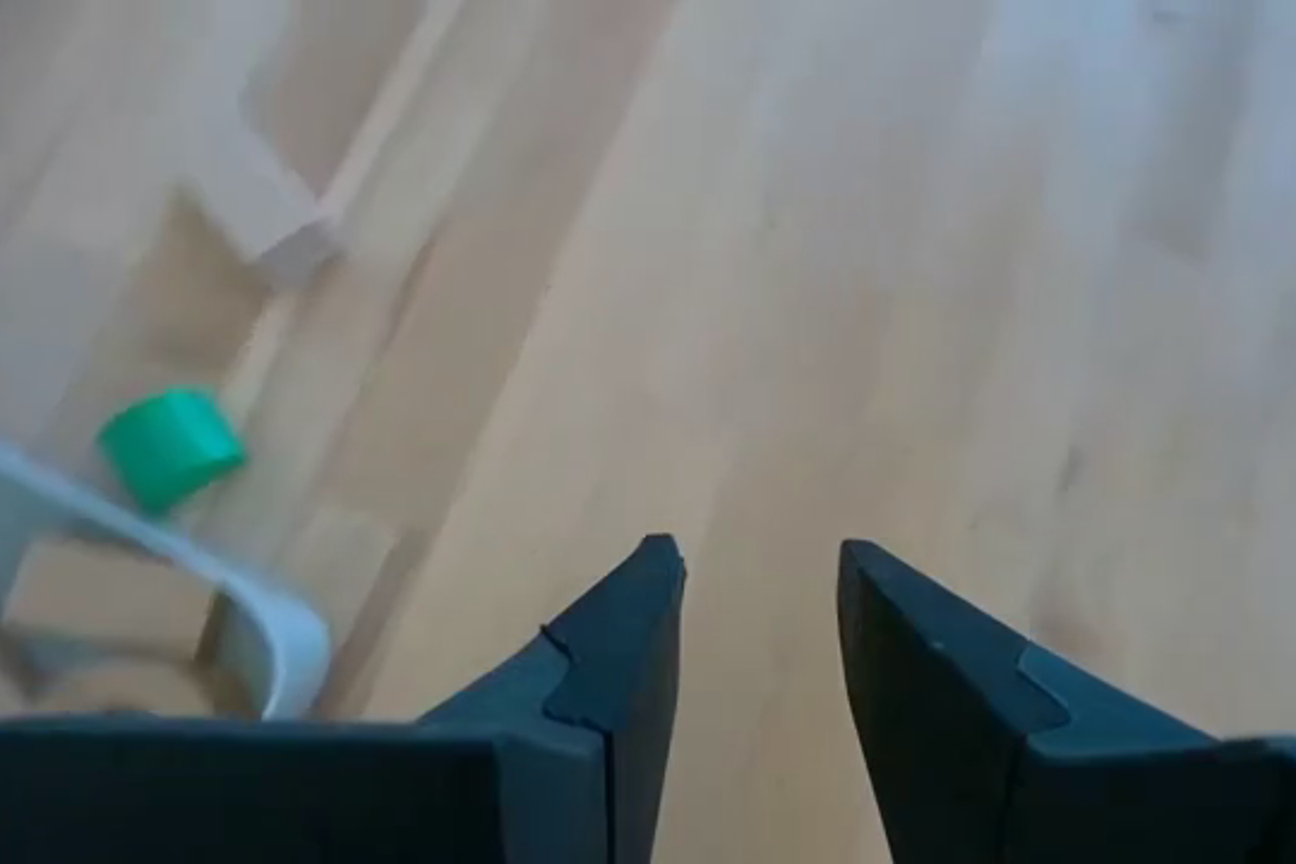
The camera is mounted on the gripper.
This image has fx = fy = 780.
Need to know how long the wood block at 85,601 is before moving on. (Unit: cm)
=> About 6.0 cm.
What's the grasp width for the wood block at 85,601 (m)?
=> About 0.028 m.
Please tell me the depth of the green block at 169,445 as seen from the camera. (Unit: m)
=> About 0.264 m.
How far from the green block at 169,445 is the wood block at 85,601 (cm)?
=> About 5.6 cm.
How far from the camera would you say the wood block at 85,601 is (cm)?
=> About 24.9 cm.
